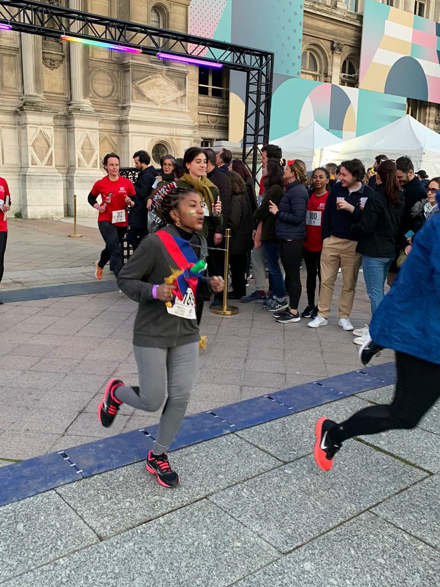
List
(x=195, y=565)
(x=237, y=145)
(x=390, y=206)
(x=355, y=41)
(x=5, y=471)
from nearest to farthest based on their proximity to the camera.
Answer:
(x=195, y=565)
(x=5, y=471)
(x=390, y=206)
(x=237, y=145)
(x=355, y=41)

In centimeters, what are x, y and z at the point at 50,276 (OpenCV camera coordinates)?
(-264, -26, 854)

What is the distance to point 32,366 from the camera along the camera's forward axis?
15.7 ft

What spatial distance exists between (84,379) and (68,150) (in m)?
15.0

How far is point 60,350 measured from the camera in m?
5.26

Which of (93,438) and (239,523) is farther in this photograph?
(93,438)

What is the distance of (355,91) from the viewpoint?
2616 centimetres

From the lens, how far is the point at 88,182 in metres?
18.0

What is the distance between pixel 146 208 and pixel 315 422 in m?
4.86

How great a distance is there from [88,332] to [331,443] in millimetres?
3503

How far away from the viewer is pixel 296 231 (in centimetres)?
648

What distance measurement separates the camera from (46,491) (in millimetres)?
2908

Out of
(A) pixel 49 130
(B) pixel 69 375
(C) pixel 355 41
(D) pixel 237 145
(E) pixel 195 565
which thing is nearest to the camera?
(E) pixel 195 565

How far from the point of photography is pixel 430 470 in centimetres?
330

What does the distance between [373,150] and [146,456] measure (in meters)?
14.0

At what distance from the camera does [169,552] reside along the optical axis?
97.4 inches

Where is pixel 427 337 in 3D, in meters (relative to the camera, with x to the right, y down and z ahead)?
(0.93, 0.20, 2.51)

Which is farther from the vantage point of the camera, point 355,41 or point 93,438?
point 355,41

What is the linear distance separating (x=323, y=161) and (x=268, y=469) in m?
14.2

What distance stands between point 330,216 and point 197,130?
16603 millimetres

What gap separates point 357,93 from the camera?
86.3 feet

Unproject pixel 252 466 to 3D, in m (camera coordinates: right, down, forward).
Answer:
(0.19, 1.02, 3.26)

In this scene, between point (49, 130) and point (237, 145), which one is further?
point (237, 145)
